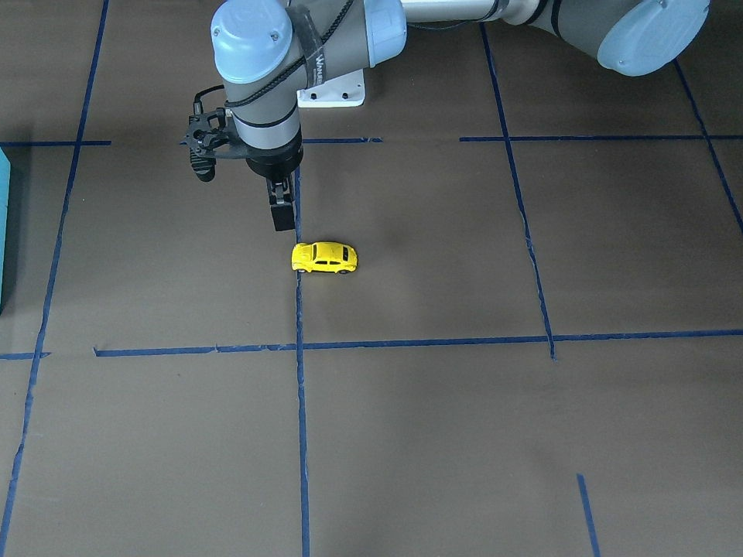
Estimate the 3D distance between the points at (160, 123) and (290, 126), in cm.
51.0
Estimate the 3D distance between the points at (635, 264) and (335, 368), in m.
0.548
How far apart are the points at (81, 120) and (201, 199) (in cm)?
29.0
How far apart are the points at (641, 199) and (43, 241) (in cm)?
104.9
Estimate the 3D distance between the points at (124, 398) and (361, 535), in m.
0.392
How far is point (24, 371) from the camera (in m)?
0.802
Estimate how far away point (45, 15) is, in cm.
109.4
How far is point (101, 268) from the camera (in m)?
0.878
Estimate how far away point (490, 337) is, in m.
0.851
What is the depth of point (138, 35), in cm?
108.2
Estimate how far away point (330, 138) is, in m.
1.004
